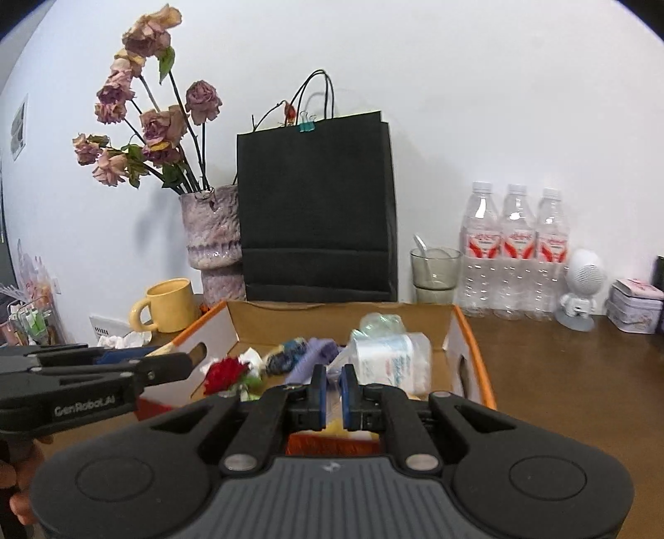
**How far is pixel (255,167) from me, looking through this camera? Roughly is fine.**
around 45 centimeters

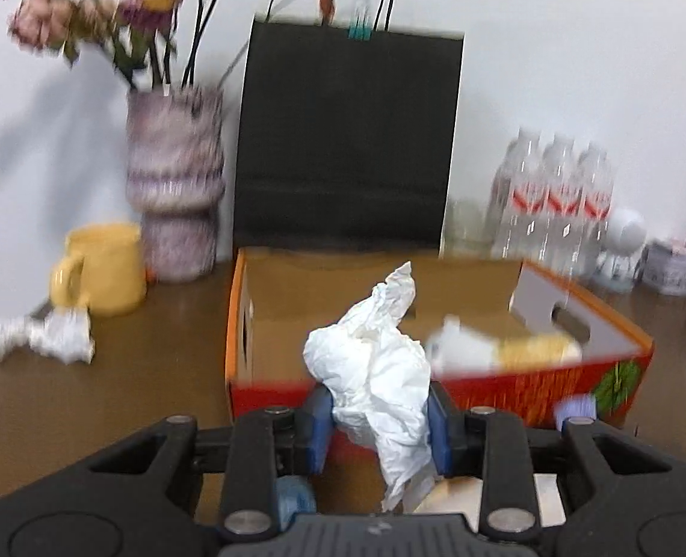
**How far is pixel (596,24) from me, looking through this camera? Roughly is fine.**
around 54 centimeters

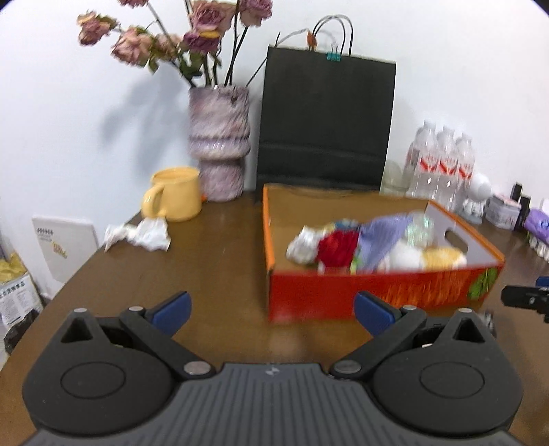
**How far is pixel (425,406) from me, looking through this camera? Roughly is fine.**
around 4 centimeters

